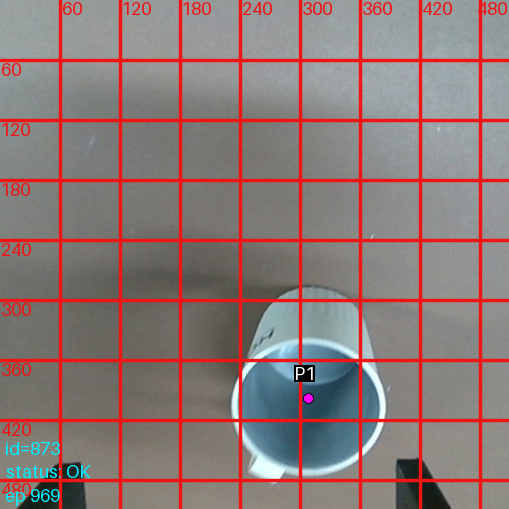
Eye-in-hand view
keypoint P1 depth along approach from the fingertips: 7.8in.
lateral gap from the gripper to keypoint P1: Right 1.4in.
